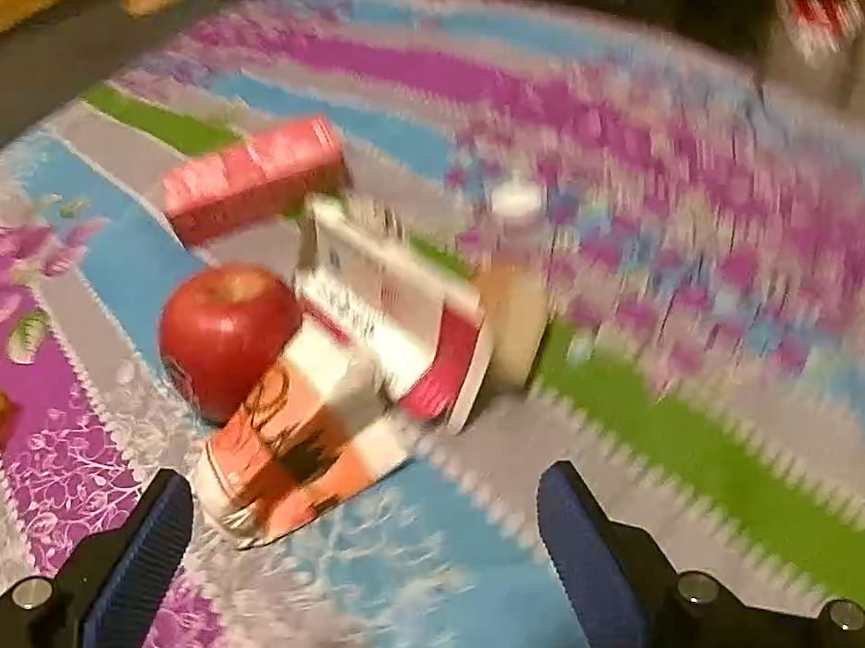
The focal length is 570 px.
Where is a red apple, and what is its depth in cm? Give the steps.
Location: (235, 314)
Endpoints: (176, 387), (268, 270)
Size in the image = sqrt((268 - 176)^2 + (387 - 270)^2) = 149 px
Actual size ≈ 7.4 cm
Distance = focal length * actual size / size in the image = 570 * 7.4 / 149 = 28.3 cm
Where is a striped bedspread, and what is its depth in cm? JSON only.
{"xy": [790, 372], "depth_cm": 22.8}
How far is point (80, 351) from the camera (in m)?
0.336
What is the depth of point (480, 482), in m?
0.233
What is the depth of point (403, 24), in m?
0.577
